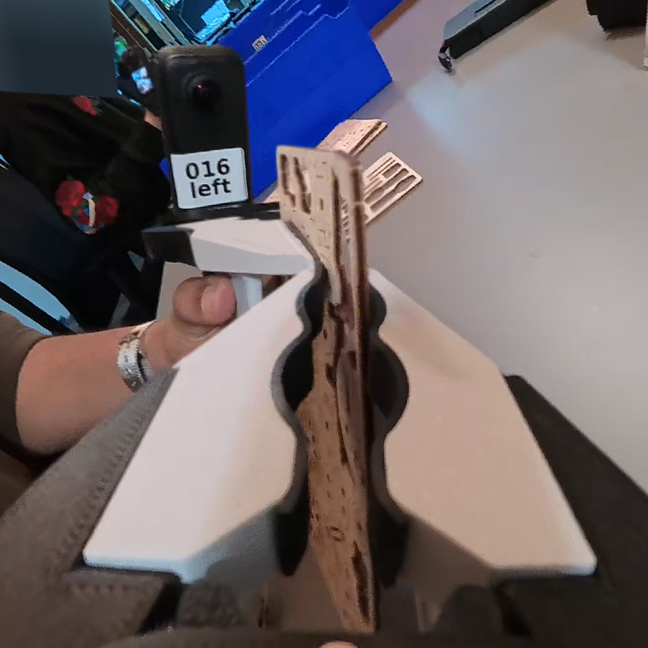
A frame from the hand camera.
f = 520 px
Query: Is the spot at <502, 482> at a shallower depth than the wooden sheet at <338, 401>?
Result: yes
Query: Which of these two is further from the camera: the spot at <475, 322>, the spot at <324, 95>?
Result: the spot at <324, 95>
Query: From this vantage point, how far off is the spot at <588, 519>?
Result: 3 inches
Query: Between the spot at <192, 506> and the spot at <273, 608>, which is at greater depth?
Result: the spot at <273, 608>
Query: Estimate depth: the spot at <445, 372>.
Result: 4 inches
